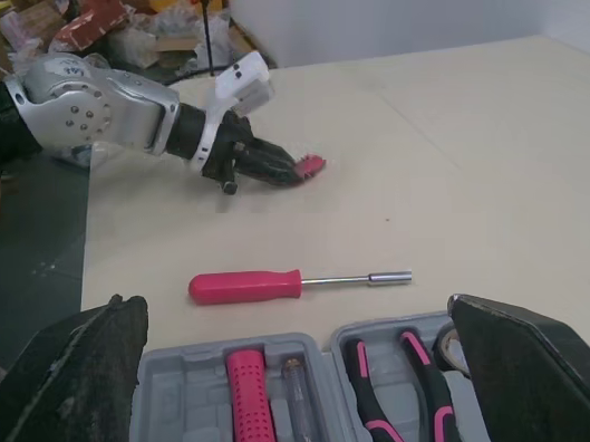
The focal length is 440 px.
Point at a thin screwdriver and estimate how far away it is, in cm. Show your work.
Location: (252, 286)
Edges: (188, 290), (410, 278)
Size in the image = sqrt((410 - 188)**2 + (290 - 278)**2) = 222 px
Real size ~ 17.0 cm
Depth = focal length * real size / size in the image = 440 * 17.0 / 222 = 33.7 cm
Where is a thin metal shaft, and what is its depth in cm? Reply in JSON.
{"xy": [378, 278], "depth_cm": 33.8}
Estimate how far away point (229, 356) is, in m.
0.281
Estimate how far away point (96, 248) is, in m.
0.386
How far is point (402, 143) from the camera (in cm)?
49.8
